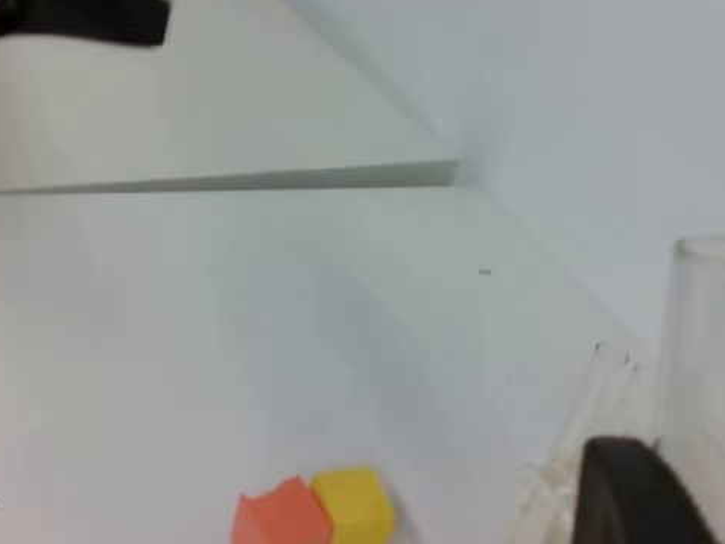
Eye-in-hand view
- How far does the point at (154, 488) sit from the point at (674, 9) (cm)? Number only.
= 50.6
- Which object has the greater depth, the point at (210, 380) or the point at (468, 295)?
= point at (468, 295)
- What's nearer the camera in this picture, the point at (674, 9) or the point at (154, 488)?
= point at (154, 488)
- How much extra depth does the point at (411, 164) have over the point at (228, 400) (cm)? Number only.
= 35.6
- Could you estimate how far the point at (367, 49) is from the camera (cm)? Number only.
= 111.3
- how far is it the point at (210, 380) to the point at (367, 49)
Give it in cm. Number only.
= 62.5
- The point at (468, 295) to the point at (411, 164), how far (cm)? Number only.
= 23.5
